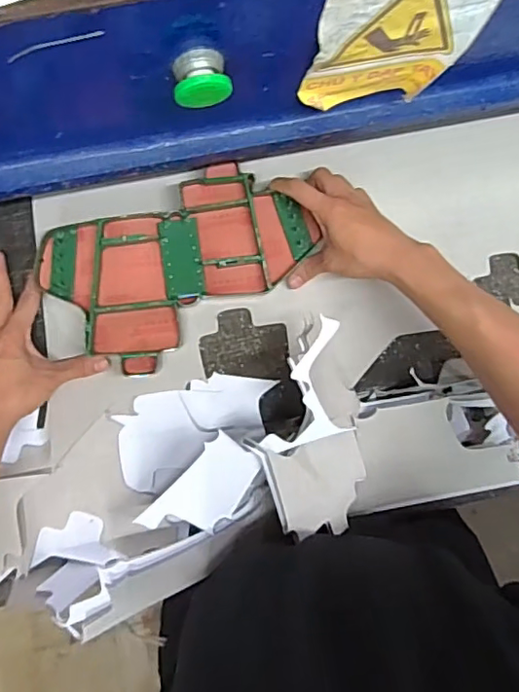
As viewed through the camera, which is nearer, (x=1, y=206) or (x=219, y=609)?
(x=219, y=609)

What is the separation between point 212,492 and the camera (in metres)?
0.513

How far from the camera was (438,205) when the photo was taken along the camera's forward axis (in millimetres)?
631

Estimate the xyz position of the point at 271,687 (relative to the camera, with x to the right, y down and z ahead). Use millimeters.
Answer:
(5, 164, 309)

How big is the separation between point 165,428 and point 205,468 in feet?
0.324

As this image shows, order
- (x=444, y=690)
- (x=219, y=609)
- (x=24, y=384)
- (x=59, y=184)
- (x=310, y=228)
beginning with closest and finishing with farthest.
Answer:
(x=444, y=690) → (x=219, y=609) → (x=59, y=184) → (x=24, y=384) → (x=310, y=228)

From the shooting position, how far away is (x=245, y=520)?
0.543 meters

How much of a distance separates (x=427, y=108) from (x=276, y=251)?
203 mm

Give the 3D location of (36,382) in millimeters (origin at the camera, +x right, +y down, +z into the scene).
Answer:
(-215, 32, 539)

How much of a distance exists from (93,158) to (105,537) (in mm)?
366

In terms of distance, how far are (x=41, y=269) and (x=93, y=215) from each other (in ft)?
0.273

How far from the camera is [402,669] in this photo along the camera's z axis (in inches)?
11.86

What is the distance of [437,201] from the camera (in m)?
0.631

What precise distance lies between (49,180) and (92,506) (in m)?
0.322

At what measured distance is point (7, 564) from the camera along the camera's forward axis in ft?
1.877

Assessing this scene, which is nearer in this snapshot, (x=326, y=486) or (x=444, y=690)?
(x=444, y=690)

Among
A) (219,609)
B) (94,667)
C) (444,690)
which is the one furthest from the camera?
(94,667)

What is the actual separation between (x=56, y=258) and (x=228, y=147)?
0.217 m

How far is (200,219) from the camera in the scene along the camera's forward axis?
1.879ft

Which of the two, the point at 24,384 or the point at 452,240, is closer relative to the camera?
the point at 24,384

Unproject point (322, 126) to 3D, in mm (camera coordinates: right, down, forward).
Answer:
(57, -200, 479)

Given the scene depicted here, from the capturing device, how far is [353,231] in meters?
0.528

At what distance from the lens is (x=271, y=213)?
0.577 m
